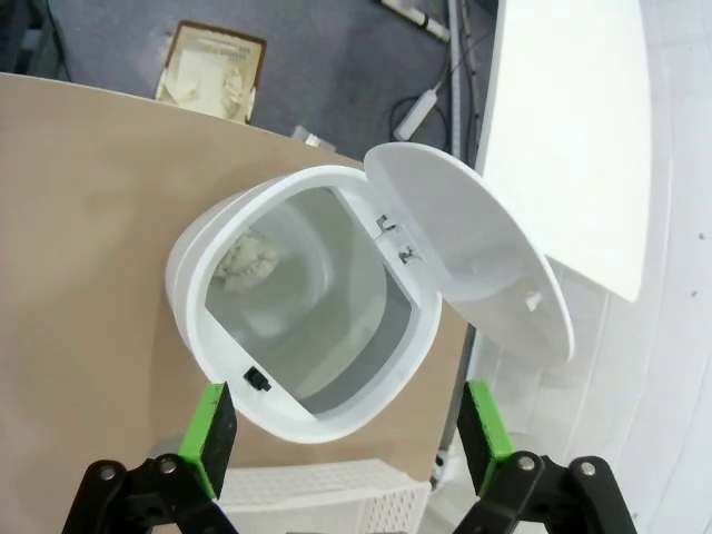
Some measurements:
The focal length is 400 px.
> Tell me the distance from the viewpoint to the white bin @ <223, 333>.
6.9 inches
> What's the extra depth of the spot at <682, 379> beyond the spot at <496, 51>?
17.6 inches
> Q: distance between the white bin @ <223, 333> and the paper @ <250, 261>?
5.5 inches
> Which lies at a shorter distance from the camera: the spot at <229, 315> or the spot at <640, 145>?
the spot at <229, 315>
